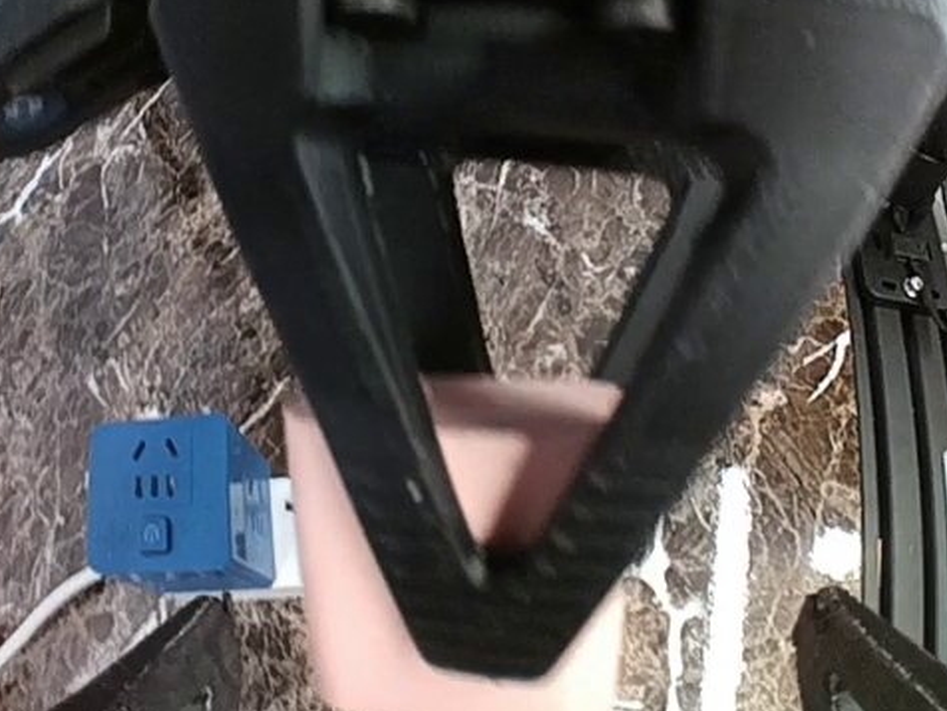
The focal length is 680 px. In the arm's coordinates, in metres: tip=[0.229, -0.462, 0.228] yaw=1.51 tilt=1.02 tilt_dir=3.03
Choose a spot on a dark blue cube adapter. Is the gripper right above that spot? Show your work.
Dark blue cube adapter: pixel (180, 486)
Spot straight below the gripper: (527, 640)
Gap right in the picture ≈ -0.115 m
Gap up in the picture ≈ 0.055 m
Picture right, in the arm's axes = (cos(yaw), sin(yaw)) = (cos(1.51), sin(1.51)) = (0.061, 0.998)
Picture up, in the arm's axes = (-sin(yaw), cos(yaw)) = (-0.998, 0.061)
Move = gap right × picture right + gap up × picture up = -0.115 × (0.061, 0.998) + 0.055 × (-0.998, 0.061) = (-0.062, -0.111) m
Goal = tip + move = (0.229, -0.462) + (-0.062, -0.111) = (0.167, -0.573) m
Length of the move = √((-0.062)² + (-0.111)²) = 0.127 m
Lined up (within 0.02 m)? 0.127 ≥ 0.02, so no
